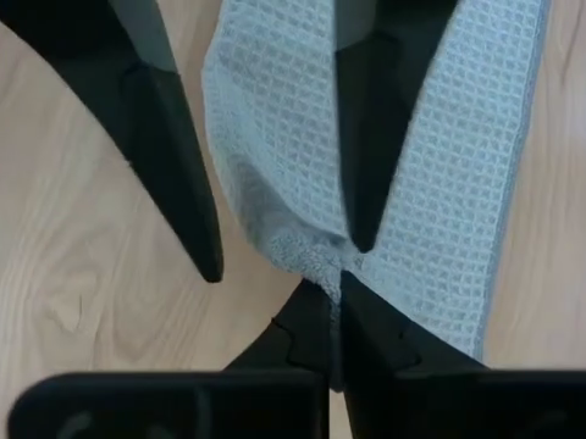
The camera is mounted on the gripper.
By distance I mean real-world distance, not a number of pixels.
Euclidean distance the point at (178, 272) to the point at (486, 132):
182 millimetres
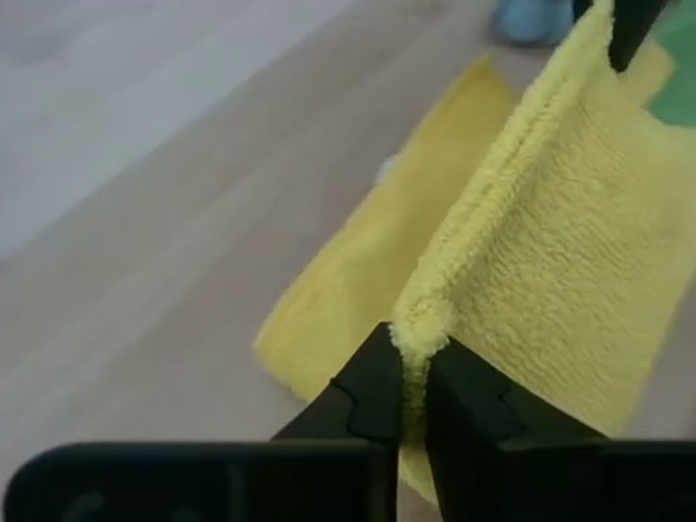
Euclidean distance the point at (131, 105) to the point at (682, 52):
241 millimetres
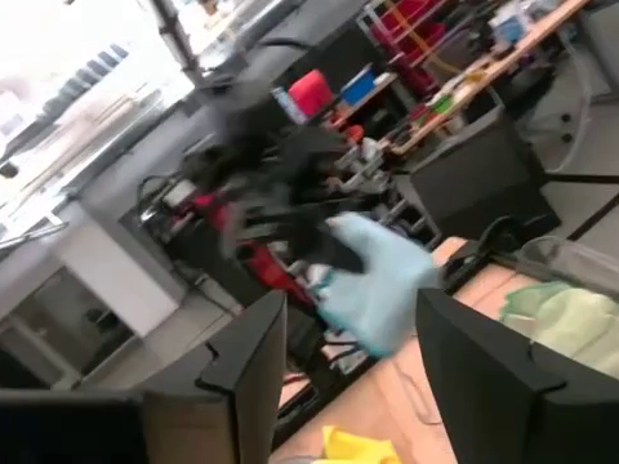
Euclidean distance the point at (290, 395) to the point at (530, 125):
3118 millimetres
